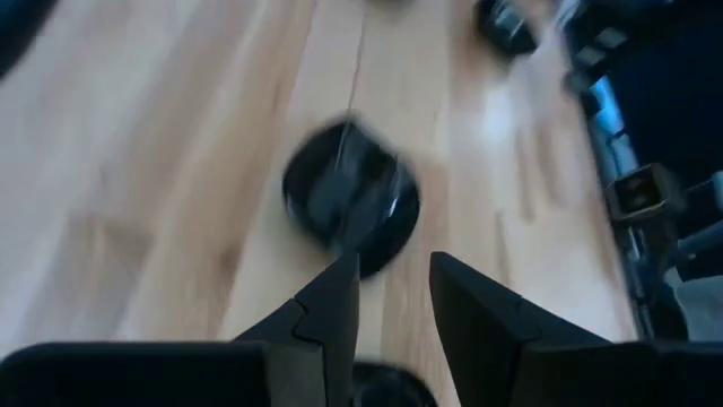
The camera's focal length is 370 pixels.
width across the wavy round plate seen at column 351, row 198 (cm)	8
